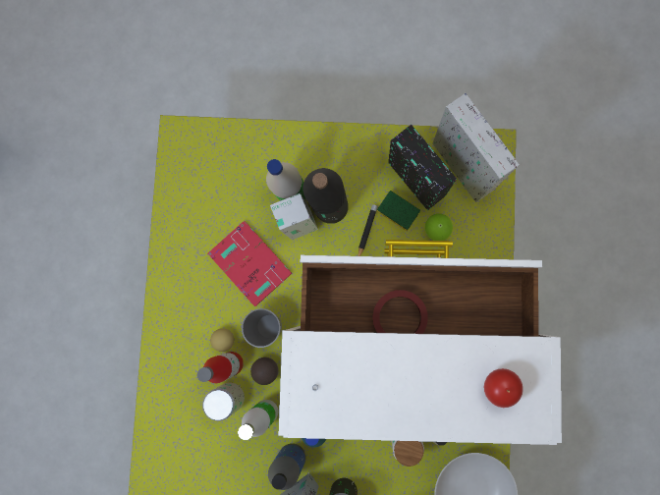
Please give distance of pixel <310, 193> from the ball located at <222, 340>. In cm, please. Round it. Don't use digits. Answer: Forty-four centimetres
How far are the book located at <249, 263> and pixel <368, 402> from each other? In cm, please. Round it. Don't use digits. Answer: Sixty-two centimetres
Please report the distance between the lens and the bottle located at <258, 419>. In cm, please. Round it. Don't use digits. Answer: One hundred twenty-six centimetres
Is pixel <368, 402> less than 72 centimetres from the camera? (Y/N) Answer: N
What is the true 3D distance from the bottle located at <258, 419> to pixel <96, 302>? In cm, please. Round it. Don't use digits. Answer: One hundred thirteen centimetres
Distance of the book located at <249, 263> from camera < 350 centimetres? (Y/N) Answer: Y
